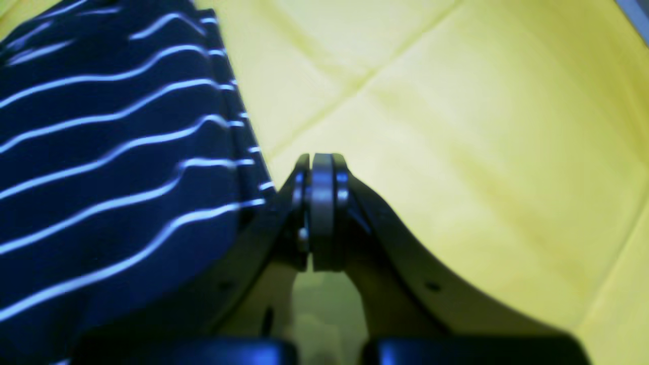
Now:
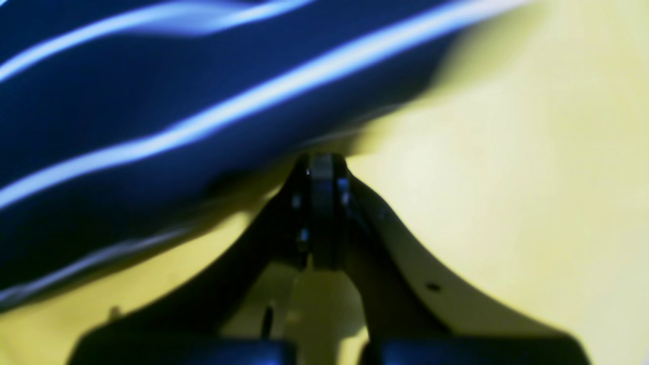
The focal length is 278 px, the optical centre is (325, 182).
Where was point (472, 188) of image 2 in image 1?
hidden
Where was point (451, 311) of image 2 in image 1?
on the gripper
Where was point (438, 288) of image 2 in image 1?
on the gripper
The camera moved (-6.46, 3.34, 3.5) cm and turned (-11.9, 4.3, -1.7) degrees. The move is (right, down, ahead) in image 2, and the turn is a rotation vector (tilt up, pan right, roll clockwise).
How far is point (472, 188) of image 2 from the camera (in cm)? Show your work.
Match in image 1: hidden, so can't triangulate
Estimated depth ≈ 17.7 cm
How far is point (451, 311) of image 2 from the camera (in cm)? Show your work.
Match in image 1: it moves with the camera, so can't triangulate
Estimated depth ≈ 5.0 cm
